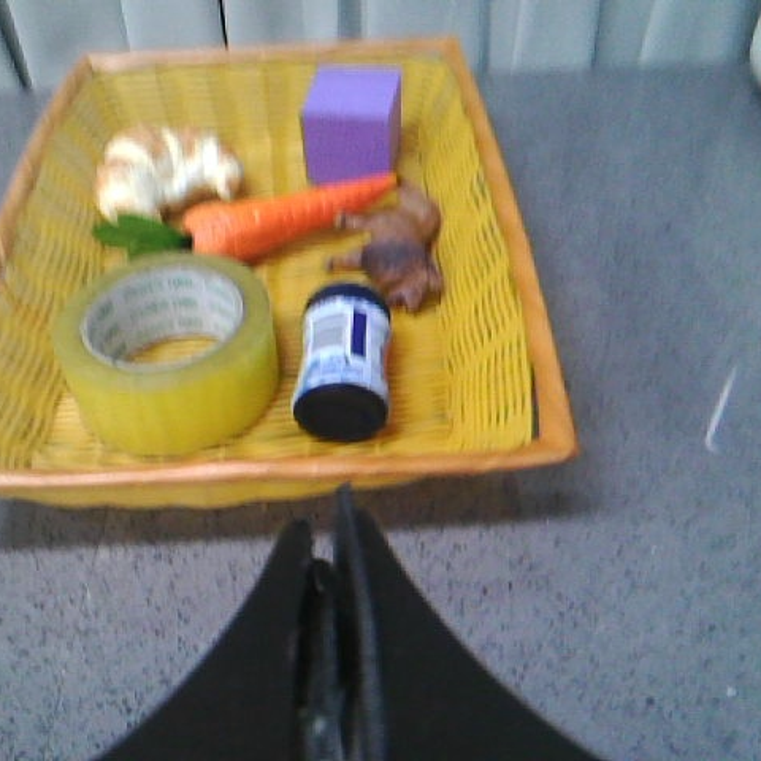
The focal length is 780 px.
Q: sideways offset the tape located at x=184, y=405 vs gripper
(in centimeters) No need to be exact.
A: 7 centimeters left.
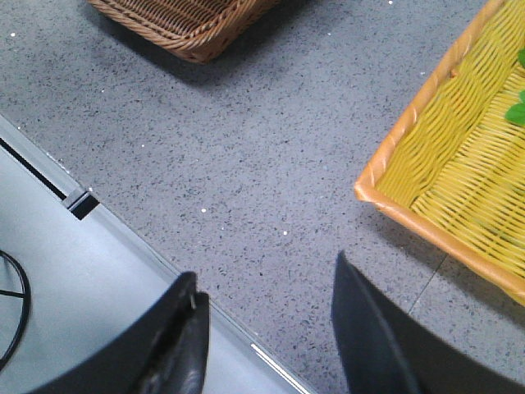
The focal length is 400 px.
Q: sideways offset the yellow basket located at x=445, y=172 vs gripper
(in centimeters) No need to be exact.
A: 15 centimeters right.
